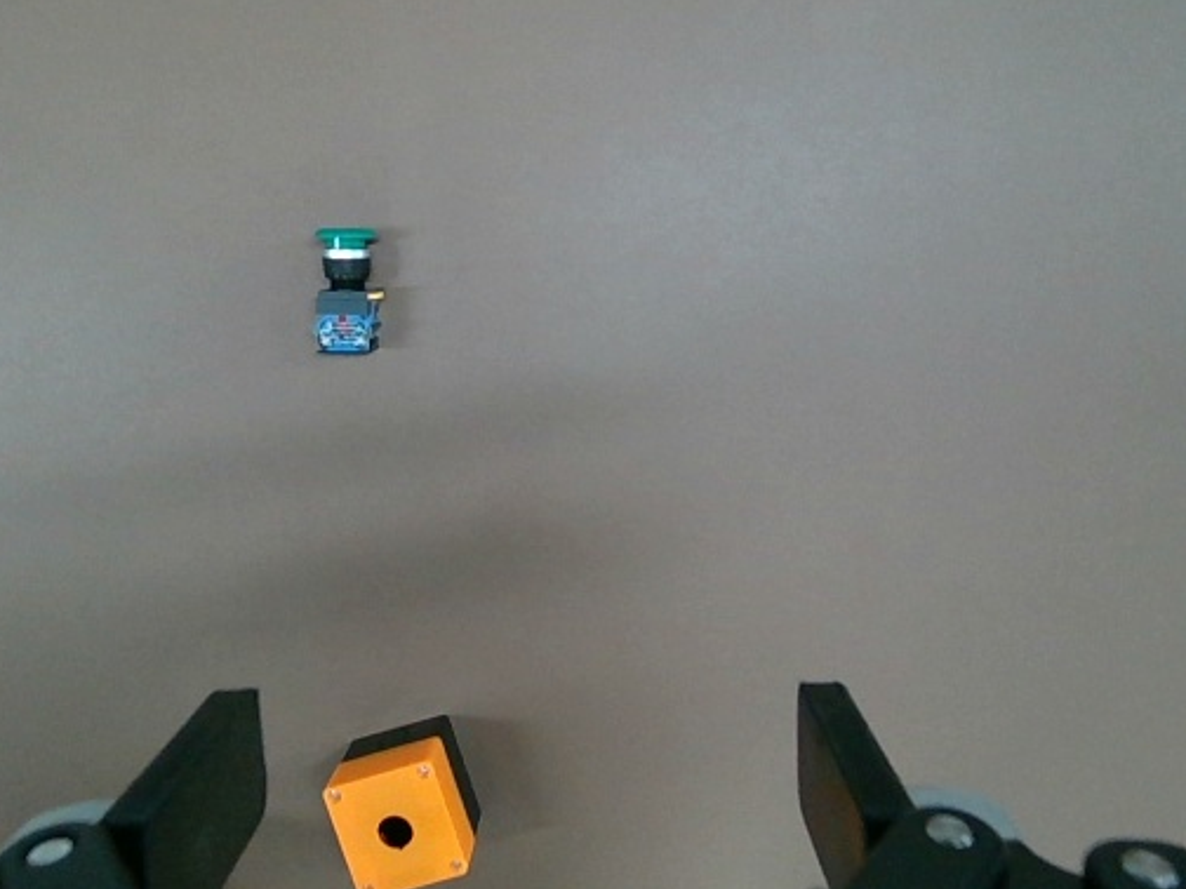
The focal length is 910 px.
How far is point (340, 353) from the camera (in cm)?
58.5
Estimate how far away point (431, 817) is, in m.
0.57
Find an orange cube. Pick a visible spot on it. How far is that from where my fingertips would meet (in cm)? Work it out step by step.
Where the fingertips would meet: at (531, 702), depth ≈ 16.4 cm
Orange cube: at (403, 810), depth ≈ 57.0 cm
Forward = object depth - fingertip depth = 57.0 - 16.4 = 40.6 cm
Right of the fingertips ≈ -10.8 cm
Down from the fingertips ≈ 21.7 cm
Straight-line distance = sqrt(forward^2 + right^2 + down^2) = sqrt(40.6^2 + (-10.8)^2 + 21.7^2) = 47.3 cm
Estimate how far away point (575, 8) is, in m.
0.57
